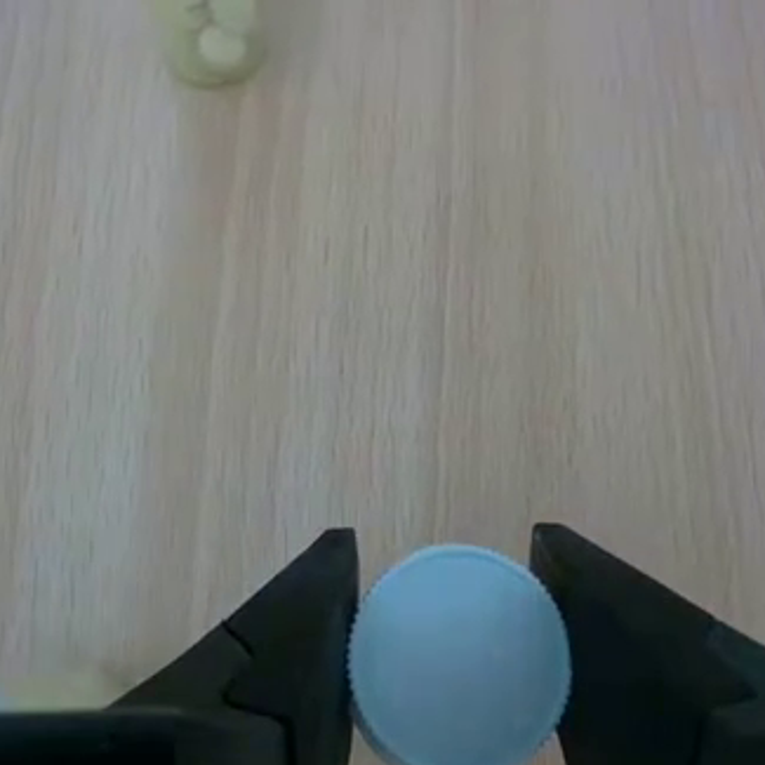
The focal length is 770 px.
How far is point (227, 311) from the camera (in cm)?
15.9
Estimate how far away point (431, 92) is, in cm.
17.4
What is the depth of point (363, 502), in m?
0.152
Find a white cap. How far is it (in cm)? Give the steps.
Location: (460, 655)
Endpoints: (349, 663), (568, 663)
Size in the image = 568 − 349 = 219 px
Actual size ≈ 2.5 cm
Distance from the camera = focal length × actual size / size in the image = 770 × 2.5 / 219 = 8.8 cm
